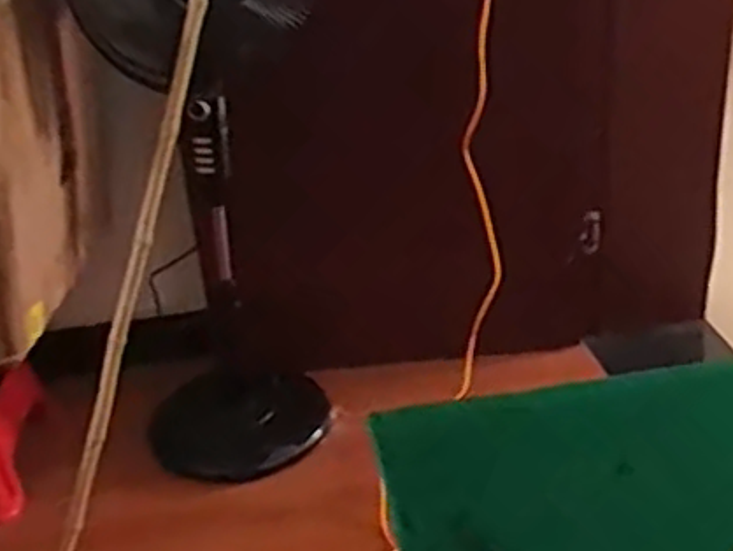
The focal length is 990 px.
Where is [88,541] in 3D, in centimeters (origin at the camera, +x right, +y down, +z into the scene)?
(-47.7, 45.7, 169.1)

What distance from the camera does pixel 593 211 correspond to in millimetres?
1965

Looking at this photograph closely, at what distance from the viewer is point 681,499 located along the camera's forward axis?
0.63m

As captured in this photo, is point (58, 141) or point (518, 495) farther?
point (58, 141)

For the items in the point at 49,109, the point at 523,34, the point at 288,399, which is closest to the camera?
the point at 49,109

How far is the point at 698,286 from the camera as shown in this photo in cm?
206.0

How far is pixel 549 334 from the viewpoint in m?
2.06

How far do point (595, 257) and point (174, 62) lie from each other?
1.00 m

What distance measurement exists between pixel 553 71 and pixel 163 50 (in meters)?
0.72

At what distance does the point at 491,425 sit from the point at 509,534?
8.7 cm

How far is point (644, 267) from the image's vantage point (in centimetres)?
203.4

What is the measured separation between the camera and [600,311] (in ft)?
6.77

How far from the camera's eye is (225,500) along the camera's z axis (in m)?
1.79

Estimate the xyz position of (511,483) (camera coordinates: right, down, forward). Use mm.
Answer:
(95, 137, 649)

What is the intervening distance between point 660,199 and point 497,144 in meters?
0.38

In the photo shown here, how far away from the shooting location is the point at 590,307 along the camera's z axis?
2055 mm

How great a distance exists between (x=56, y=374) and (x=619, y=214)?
1158 millimetres

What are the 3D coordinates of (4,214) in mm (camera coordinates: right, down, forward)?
(-509, -85, 1387)

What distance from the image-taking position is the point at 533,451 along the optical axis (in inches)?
26.33

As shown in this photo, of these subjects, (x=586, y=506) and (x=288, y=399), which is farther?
(x=288, y=399)

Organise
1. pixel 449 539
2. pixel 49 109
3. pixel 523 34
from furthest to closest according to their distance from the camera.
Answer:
pixel 523 34, pixel 49 109, pixel 449 539

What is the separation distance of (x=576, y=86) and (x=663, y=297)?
518 millimetres
